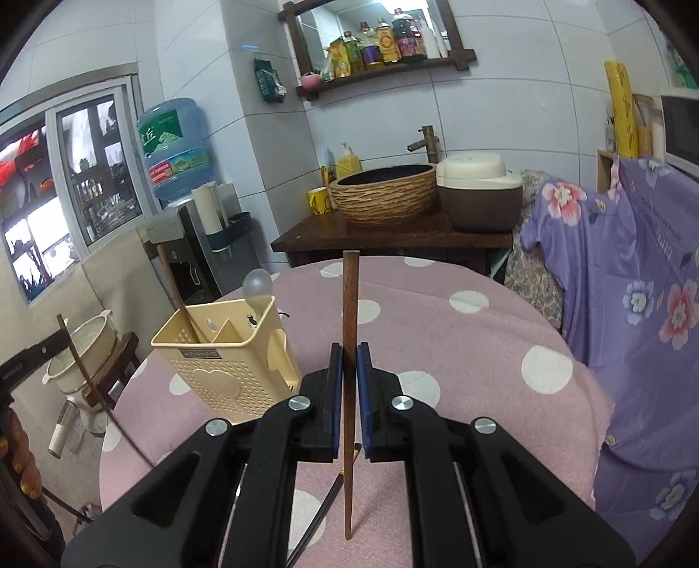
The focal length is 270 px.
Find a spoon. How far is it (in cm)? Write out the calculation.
Position in the image: (257, 284)
Endpoints: (249, 305), (266, 270)
Apparent size = sqrt((266 - 249)^2 + (305 - 270)^2) = 39 px
True size: about 4.0 cm
Distance = focal length * true size / apparent size = 270 * 4.0 / 39 = 27.7 cm
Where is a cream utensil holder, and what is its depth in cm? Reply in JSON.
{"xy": [218, 362], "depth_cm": 21.9}
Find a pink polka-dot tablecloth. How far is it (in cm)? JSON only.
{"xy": [459, 349], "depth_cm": 33.6}
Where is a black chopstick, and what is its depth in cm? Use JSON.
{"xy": [323, 507], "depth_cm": 19.2}
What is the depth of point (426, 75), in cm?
78.9
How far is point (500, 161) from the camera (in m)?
0.541
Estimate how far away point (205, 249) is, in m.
0.857
